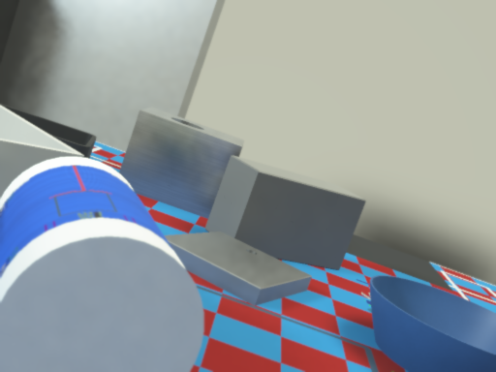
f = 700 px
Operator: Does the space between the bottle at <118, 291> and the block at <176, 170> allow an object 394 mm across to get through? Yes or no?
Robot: No.
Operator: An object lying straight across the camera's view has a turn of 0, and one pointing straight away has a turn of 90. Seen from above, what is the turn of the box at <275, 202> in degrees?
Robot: 31
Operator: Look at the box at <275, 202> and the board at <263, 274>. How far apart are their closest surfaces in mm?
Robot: 5
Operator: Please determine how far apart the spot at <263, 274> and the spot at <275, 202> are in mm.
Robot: 80
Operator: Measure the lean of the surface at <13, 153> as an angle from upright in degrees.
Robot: 0
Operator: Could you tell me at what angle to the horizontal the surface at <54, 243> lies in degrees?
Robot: 39
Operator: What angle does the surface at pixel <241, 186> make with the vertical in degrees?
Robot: 0
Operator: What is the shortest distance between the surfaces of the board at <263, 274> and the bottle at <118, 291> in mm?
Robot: 67
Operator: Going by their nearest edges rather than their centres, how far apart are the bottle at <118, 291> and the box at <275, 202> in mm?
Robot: 138
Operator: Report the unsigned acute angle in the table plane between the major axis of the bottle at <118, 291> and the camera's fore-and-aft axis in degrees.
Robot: 23
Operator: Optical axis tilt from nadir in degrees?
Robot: 82
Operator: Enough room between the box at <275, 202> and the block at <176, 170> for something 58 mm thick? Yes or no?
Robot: No.
